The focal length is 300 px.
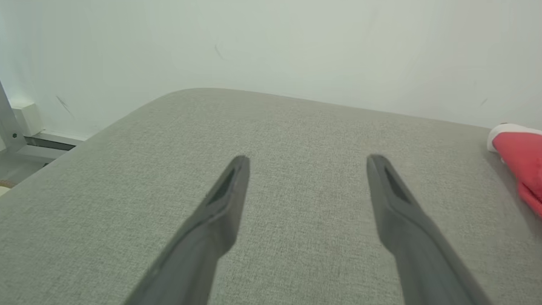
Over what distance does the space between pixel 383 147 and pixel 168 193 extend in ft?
0.787

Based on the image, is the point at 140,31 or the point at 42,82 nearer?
the point at 140,31

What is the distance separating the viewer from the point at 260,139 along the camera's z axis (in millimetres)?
351

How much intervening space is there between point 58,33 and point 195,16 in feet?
1.162

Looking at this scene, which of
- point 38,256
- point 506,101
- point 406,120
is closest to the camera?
point 38,256

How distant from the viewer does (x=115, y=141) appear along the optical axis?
365mm

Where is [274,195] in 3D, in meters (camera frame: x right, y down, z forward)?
(0.004, 0.040, 0.269)

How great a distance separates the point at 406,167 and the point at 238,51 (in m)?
0.462

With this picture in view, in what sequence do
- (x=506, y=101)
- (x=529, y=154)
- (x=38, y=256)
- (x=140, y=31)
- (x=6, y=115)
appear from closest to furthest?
(x=38, y=256) → (x=529, y=154) → (x=506, y=101) → (x=140, y=31) → (x=6, y=115)

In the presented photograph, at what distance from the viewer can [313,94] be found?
64.0 centimetres

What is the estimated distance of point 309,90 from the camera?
2.098ft

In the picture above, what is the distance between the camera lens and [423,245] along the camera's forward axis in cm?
6.7

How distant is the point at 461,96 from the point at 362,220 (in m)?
0.486

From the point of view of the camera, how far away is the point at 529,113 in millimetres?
545

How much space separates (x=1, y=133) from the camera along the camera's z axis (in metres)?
0.781

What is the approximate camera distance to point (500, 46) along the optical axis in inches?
19.94

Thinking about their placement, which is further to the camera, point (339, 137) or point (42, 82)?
point (42, 82)

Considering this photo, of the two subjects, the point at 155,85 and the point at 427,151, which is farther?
the point at 155,85

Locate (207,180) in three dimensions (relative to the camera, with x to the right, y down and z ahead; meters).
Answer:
(-0.060, 0.027, 0.289)

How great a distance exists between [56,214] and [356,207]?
0.851 feet

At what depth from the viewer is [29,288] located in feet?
0.682

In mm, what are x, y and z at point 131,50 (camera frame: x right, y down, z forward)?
(-317, -233, 699)

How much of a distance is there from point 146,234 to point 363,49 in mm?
517
